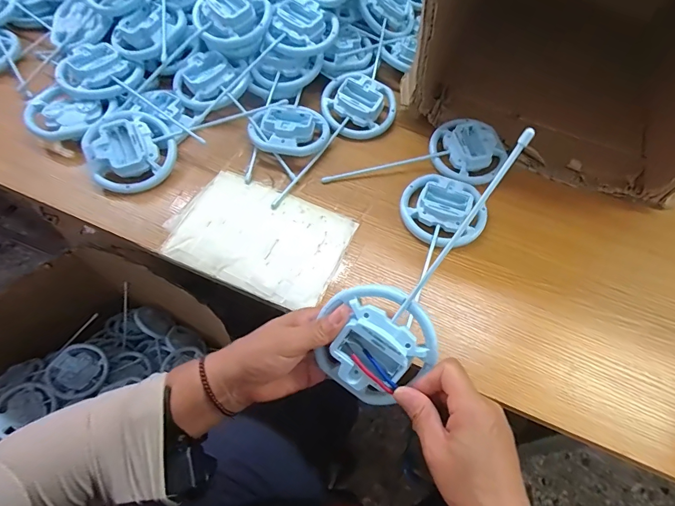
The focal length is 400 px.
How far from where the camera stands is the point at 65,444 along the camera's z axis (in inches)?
13.23

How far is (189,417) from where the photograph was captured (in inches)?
13.12

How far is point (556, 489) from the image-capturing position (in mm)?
959

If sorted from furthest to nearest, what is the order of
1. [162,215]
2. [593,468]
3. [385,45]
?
1. [593,468]
2. [385,45]
3. [162,215]

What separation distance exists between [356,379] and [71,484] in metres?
0.230

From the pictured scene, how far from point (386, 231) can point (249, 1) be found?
14.67 inches

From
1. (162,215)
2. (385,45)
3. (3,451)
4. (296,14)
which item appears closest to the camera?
(3,451)

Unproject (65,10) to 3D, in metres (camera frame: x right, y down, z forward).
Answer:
(-0.432, -0.388, 0.673)

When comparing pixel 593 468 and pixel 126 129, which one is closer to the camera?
pixel 126 129

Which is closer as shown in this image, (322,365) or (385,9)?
(322,365)

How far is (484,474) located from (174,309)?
1.021 metres

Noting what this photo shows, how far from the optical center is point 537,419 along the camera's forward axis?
0.365 metres

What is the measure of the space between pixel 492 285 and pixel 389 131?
27.5 centimetres

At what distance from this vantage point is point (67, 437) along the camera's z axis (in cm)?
33.9

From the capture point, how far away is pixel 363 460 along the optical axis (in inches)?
40.72

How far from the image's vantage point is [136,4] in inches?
23.57

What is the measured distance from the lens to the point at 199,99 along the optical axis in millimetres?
574

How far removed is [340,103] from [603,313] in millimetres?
425

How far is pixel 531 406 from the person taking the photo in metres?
0.368

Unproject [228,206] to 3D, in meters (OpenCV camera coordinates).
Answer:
(-0.130, -0.056, 0.493)

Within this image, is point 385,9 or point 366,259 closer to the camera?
point 366,259

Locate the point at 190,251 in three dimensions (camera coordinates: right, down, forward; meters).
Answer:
(-0.166, -0.002, 0.471)

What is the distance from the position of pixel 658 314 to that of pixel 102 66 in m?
0.780
